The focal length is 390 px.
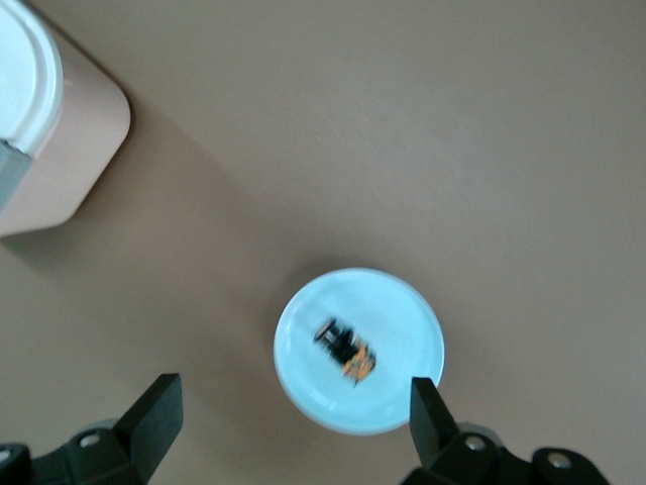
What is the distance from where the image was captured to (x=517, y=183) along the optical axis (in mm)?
401

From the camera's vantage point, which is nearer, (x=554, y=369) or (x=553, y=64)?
(x=553, y=64)

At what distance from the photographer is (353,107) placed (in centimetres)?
41.2

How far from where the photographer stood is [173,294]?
18.37 inches

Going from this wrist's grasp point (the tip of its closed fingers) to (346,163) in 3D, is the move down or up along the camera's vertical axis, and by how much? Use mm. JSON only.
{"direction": "up", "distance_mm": 147}

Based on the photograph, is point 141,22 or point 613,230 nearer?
point 613,230

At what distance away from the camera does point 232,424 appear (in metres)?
0.478

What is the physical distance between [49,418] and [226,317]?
290 mm

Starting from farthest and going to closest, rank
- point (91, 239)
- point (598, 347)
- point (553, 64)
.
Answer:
point (91, 239), point (598, 347), point (553, 64)

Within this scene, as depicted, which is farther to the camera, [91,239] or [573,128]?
[91,239]

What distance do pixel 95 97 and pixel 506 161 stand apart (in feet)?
1.338

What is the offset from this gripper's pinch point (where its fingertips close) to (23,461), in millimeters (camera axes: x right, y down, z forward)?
(-69, -2, -61)

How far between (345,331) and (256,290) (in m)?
0.113

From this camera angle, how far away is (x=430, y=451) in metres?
0.119

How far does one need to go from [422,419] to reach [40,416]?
0.587 metres

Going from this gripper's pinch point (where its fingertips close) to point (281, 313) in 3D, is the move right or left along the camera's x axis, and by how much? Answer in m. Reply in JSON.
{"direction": "left", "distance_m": 0.040}

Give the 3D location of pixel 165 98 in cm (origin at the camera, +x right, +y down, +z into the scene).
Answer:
(-18.1, -16.4, 43.8)

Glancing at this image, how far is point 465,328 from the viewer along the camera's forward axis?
0.426 metres

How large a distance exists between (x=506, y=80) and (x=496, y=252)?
0.573 feet

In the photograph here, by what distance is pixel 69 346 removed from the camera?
0.494 metres

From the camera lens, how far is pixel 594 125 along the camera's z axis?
0.385 meters

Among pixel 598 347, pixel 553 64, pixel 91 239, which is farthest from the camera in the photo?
pixel 91 239

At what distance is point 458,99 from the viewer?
0.398m

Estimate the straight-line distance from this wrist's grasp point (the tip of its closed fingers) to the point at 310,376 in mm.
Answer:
301

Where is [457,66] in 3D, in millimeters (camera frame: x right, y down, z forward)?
(134, -181, 394)

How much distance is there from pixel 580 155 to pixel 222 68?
38.5cm

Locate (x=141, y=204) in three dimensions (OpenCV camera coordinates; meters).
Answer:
(-0.216, -0.046, 0.458)
